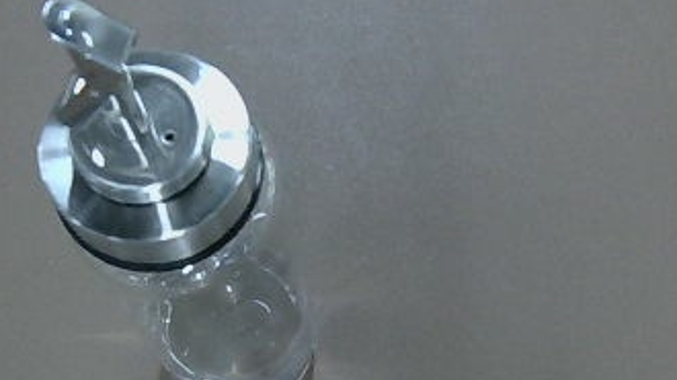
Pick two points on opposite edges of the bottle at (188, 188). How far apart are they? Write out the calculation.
Physical size ≈ 4.9 cm
Opposite edges: (78, 242), (263, 153)
Size in the image = √((263 − 78)² + (242 − 153)²) = 205 px
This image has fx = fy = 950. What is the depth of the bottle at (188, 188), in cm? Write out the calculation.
Distance = focal length × physical size ÷ size in the image = 950 × 4.9 ÷ 205 = 22.7 cm
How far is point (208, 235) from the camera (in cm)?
22.6
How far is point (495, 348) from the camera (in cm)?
37.6
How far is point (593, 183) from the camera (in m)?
0.395
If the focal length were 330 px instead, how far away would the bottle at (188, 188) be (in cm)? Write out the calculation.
Distance = focal length × physical size ÷ size in the image = 330 × 4.9 ÷ 205 = 7.9 cm
